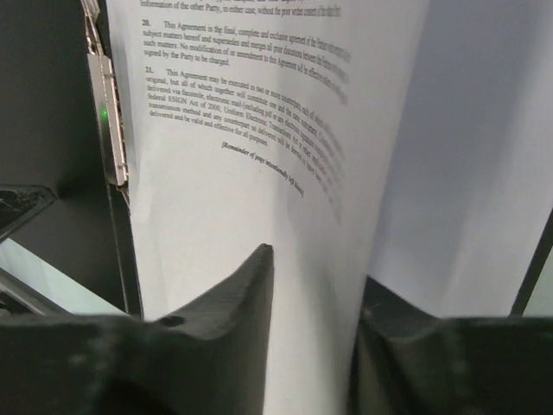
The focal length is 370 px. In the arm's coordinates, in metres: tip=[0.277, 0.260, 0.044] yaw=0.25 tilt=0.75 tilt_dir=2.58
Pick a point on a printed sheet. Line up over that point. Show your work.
Printed sheet: pixel (226, 113)
Going straight down, the gripper lands at: (319, 237)
Gap right in the picture ≈ -0.055 m
Gap up in the picture ≈ 0.049 m
Picture right, in the arm's axes = (cos(yaw), sin(yaw)) = (cos(0.25), sin(0.25)) = (0.969, 0.247)
Picture up, in the arm's axes = (-sin(yaw), cos(yaw)) = (-0.247, 0.969)
Move = gap right × picture right + gap up × picture up = -0.055 × (0.969, 0.247) + 0.049 × (-0.247, 0.969) = (-0.065, 0.034) m
Target = tip + move = (0.277, 0.260) + (-0.065, 0.034) = (0.212, 0.294) m
Distance to move = √((-0.065)² + 0.034²) = 0.073 m
Lined up to begin with (within 0.02 m)? 0.073 ≥ 0.02, so no
